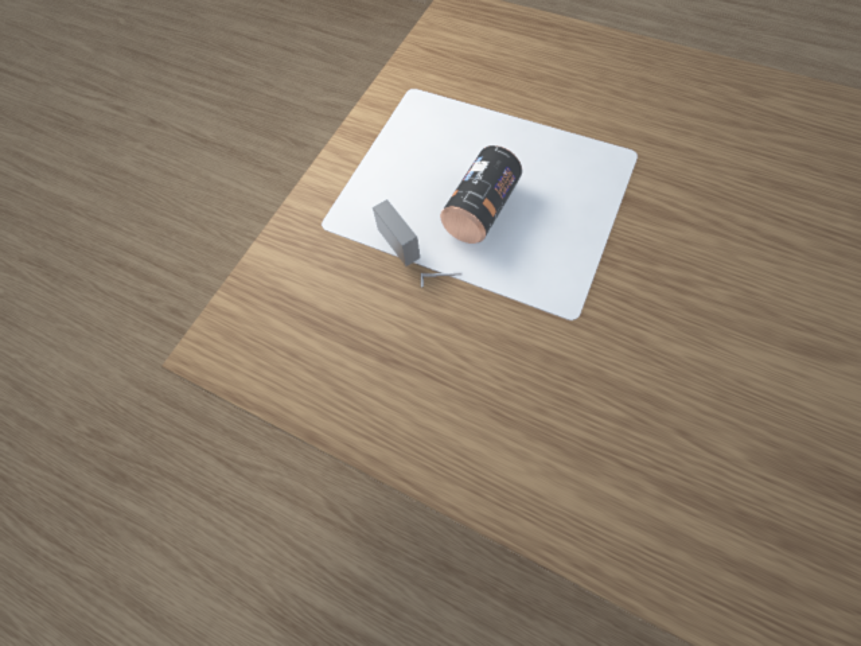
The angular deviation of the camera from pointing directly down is 25 degrees.
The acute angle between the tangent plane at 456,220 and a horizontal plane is 89 degrees.
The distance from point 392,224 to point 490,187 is 13.2 cm.
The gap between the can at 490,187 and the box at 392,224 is 4.5 cm.
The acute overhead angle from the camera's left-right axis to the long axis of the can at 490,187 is 61 degrees.
